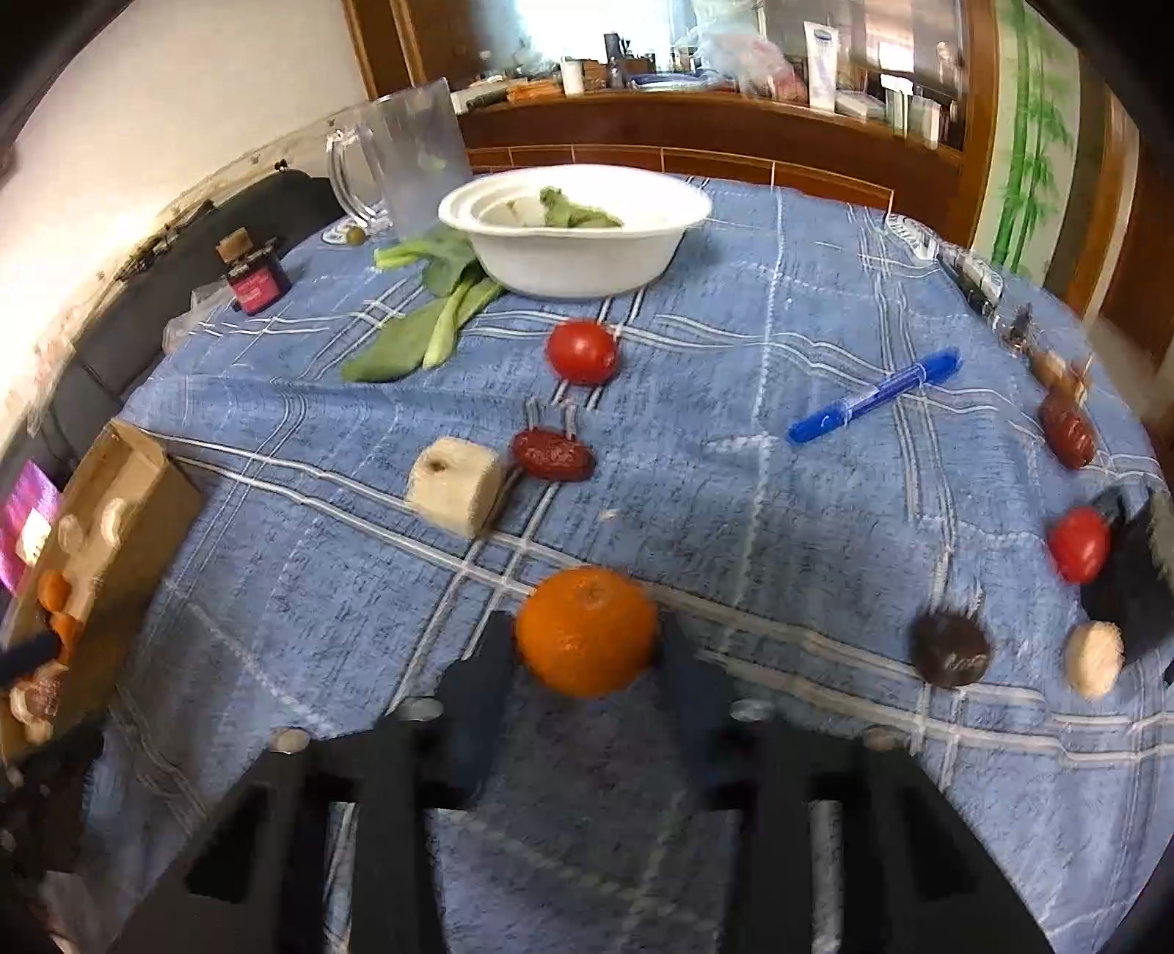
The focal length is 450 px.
Prompt: Tap the dark fruit located at (x=950, y=649) on its side nearest the orange mandarin located at (x=585, y=630). Does it scoot left or right as the camera sees it?
Response: Right.

Prompt: Should a rope on the dark jar be pulled rightwards to centre it in the frame?
Response: Yes.

Prompt: Listing them left to right as the camera sees them, which should I name first, the dark jar or the tomato located at (x=580, y=352)?
Response: The dark jar.

Prompt: In a left-to-right scan of the image, is the dark fruit located at (x=950, y=649) met after or before the midpoint?
Response: After.

